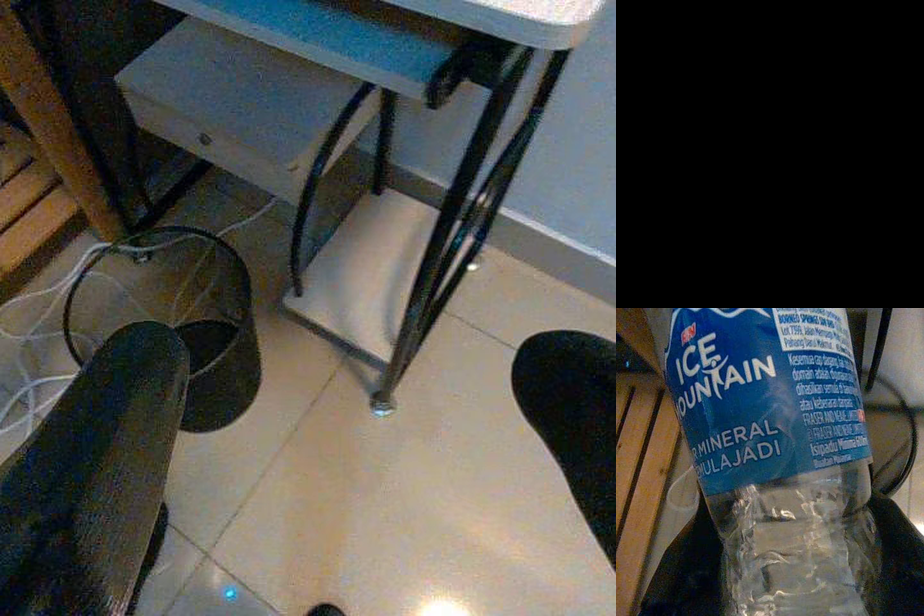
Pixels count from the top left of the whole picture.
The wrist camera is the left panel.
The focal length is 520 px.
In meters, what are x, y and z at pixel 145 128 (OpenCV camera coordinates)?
(-0.261, -0.288, 0.837)

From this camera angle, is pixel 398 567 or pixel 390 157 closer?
pixel 398 567

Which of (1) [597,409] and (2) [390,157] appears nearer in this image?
(1) [597,409]

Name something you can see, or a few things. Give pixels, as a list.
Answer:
- bin [185,334]

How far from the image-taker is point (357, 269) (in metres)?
0.892

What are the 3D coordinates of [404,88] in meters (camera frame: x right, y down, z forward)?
(0.061, -0.139, 0.328)

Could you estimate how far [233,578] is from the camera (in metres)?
0.755

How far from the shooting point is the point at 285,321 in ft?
3.029

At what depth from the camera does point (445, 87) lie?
1.052 ft

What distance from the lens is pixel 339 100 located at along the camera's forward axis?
0.702 metres

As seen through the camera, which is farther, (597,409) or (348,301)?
(348,301)

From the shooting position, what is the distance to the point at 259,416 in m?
0.856

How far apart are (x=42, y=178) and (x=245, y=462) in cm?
63.8

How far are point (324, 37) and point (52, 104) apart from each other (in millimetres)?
569

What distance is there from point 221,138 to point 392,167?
1.242 feet

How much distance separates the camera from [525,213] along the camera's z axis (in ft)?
2.992

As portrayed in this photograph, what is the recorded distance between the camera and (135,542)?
75 mm

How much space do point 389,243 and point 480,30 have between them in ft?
2.099
